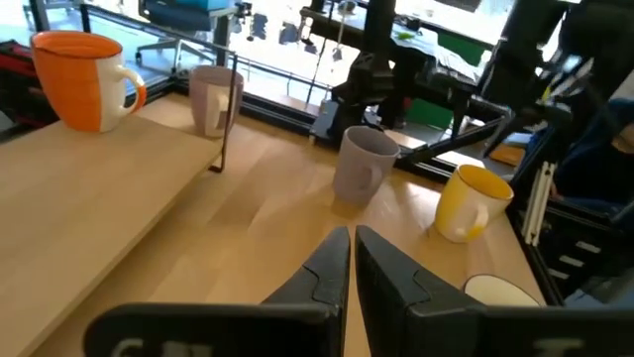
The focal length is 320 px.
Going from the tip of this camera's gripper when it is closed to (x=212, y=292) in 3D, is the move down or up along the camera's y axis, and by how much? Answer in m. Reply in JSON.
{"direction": "down", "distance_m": 0.095}

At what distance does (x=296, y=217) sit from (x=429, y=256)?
0.653ft

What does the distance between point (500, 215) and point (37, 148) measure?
718mm

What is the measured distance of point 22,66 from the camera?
1.517 meters

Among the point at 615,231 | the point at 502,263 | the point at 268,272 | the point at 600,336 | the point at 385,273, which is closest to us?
the point at 600,336

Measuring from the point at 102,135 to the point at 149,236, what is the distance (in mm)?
160

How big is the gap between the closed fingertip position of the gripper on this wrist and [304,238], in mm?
321

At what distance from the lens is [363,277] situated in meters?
0.089

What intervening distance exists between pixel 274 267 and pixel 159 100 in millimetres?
437

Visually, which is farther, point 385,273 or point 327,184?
point 327,184

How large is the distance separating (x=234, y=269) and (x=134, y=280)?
3.87 inches

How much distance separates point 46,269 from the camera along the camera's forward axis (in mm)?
259

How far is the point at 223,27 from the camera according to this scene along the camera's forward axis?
200.6cm

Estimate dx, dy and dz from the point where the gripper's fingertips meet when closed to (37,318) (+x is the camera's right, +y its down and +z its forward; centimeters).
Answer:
(-21.4, 8.0, 11.9)

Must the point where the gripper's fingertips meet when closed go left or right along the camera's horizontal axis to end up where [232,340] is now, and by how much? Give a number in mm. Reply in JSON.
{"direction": "left", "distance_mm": 20}

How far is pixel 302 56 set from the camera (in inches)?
120.57

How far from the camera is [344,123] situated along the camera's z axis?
623mm

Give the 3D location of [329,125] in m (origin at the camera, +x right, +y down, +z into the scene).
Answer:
(0.019, -0.115, 0.659)

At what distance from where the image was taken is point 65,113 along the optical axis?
386mm

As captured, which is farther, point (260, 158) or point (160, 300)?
point (260, 158)

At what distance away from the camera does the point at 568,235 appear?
635mm

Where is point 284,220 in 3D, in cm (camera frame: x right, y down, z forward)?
(-4.9, 5.4, 44.3)

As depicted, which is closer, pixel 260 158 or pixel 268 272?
pixel 268 272

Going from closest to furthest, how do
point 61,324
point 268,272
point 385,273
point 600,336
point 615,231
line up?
point 600,336 < point 385,273 < point 61,324 < point 268,272 < point 615,231

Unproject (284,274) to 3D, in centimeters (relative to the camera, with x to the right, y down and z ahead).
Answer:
(-4.1, 10.7, 37.1)

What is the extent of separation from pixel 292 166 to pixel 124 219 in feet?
0.947

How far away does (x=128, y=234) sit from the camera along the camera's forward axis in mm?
306
